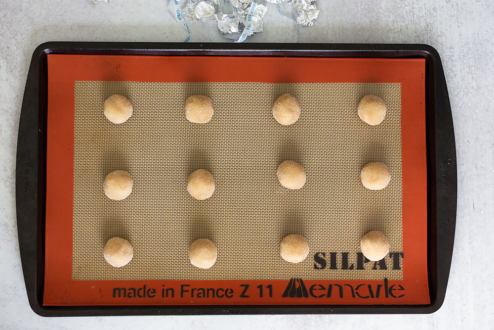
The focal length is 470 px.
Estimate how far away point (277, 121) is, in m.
0.471
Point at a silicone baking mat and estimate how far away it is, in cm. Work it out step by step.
Pixel: (236, 179)
Edge pixels: (47, 176), (423, 182)
Size in the image = √((423 − 47)² + (182 − 176)²) = 376 px
Actual size ≈ 37.5 cm
Depth = focal length × actual size / size in the image = 470 × 37.5 / 376 = 46.9 cm
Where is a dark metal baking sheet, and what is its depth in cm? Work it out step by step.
Pixel: (433, 148)
Edge pixels: (19, 169), (454, 169)
Size in the image = 454 − 19 = 435 px
Actual size ≈ 42.8 cm
Depth = focal length × actual size / size in the image = 470 × 42.8 / 435 = 46.2 cm
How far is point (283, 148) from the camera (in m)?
0.472
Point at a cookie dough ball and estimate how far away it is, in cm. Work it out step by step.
Pixel: (286, 110)
Edge pixels: (285, 125), (287, 94)
Size in the image = √((287 − 285)² + (125 − 94)²) = 31 px
Actual size ≈ 3.0 cm
Depth = focal length × actual size / size in the image = 470 × 3.0 / 31 = 45.5 cm
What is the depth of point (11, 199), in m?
0.476
